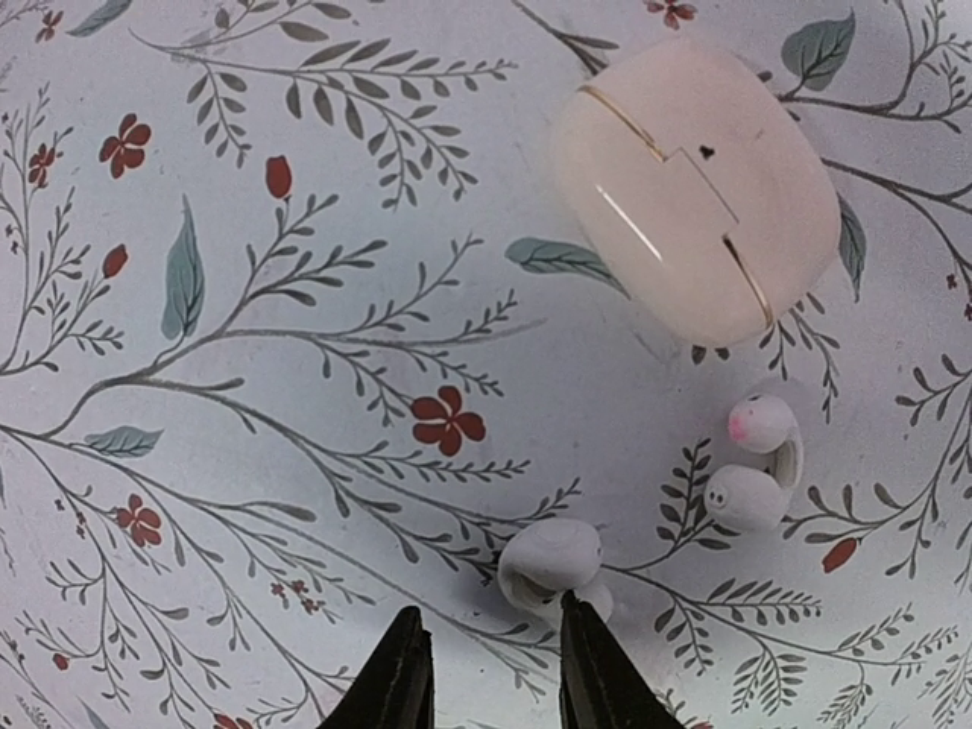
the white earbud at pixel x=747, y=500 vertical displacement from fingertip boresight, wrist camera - up 2.5 cm
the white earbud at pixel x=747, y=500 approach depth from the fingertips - 0.7 cm
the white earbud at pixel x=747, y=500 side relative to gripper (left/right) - right
